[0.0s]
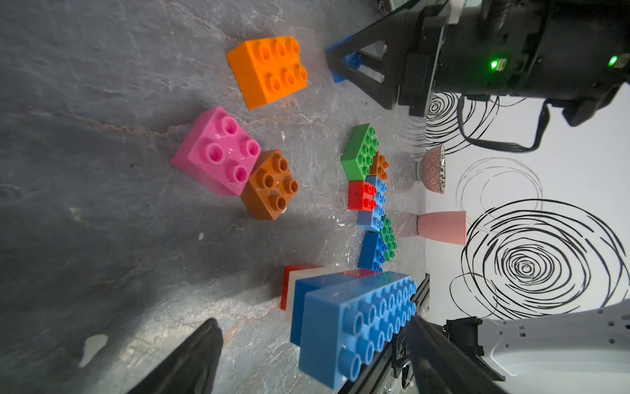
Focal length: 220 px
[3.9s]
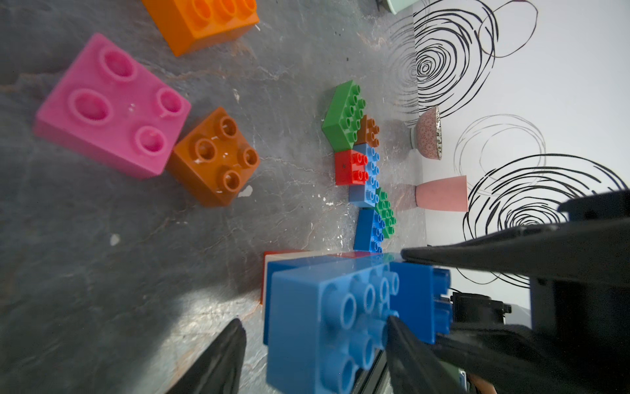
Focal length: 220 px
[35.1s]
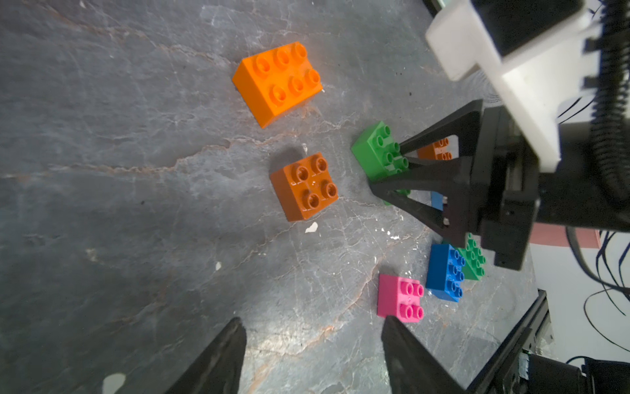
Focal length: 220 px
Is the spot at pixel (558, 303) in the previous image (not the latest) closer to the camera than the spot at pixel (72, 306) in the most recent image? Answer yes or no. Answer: No.
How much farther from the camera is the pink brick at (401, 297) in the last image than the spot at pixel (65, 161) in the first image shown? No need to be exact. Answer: 9 centimetres.
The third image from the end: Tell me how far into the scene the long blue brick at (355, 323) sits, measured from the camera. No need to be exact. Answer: Around 9 centimetres.
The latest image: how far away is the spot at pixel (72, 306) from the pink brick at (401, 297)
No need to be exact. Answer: Around 19 centimetres.
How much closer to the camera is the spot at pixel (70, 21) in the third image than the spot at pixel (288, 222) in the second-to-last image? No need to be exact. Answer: 7 centimetres.
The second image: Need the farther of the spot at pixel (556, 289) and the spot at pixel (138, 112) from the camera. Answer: The spot at pixel (556, 289).
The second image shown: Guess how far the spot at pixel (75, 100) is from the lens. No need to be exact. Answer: Around 6 centimetres.
